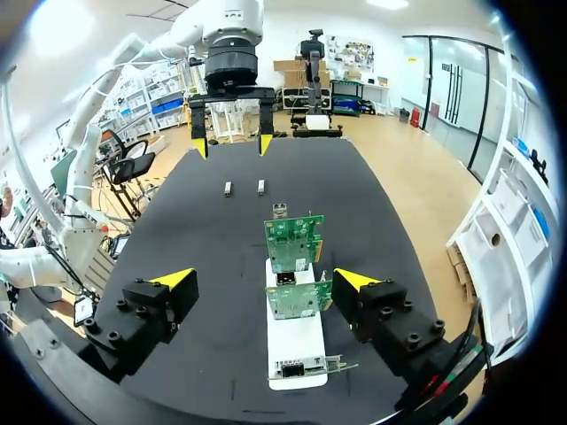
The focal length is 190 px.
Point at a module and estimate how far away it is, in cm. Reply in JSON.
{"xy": [294, 243], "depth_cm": 22.4}
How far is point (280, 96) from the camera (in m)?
3.084
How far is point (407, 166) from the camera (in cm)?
182.4
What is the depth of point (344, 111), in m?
3.093
